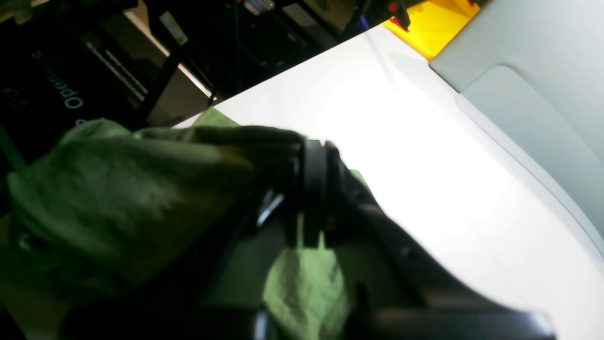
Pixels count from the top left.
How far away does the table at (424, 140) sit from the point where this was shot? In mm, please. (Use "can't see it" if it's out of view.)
476
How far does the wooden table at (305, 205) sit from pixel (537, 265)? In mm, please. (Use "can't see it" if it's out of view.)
can't see it
